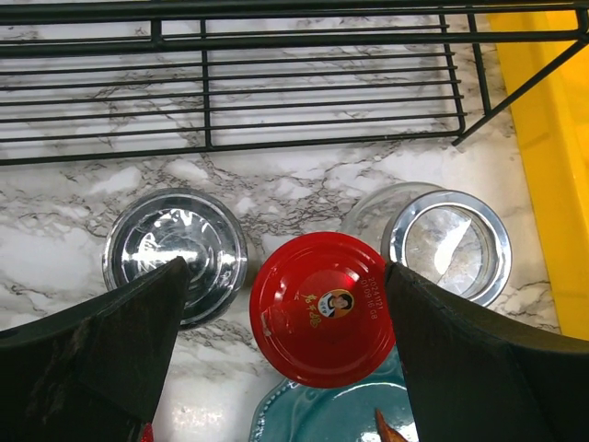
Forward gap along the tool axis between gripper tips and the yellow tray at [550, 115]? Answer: 5.9 inches.
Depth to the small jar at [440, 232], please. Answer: 7.7 inches.
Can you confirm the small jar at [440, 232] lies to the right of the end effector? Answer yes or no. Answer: Yes.
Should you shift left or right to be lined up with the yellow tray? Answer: Right.
